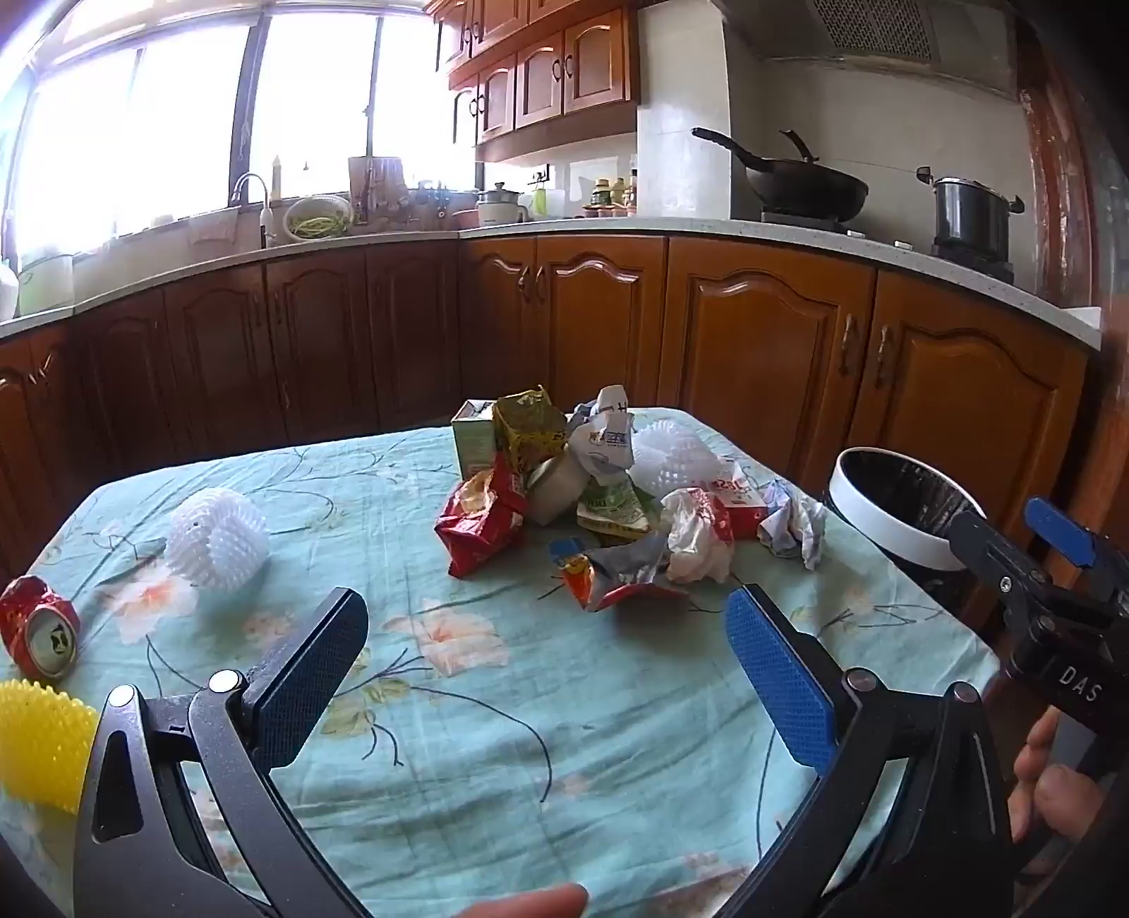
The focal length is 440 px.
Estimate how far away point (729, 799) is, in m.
0.138
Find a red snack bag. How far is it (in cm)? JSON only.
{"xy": [480, 521], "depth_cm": 27.1}
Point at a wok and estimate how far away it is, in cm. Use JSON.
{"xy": [789, 186], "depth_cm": 69.7}
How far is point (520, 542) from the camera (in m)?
0.316
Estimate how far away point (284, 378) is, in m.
1.222
